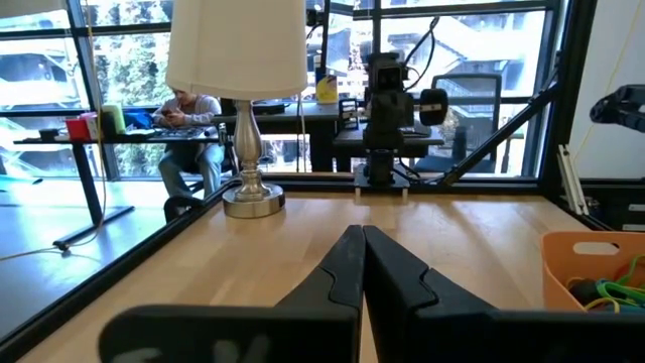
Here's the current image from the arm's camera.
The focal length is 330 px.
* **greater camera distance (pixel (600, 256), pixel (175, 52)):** Pixel (175, 52).
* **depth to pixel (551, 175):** 690 millimeters.
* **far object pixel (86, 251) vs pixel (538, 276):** Pixel (86, 251).
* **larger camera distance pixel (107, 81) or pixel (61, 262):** Pixel (107, 81).
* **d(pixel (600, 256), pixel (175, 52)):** 655 millimeters.
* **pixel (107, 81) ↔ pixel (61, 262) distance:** 1878 millimeters.
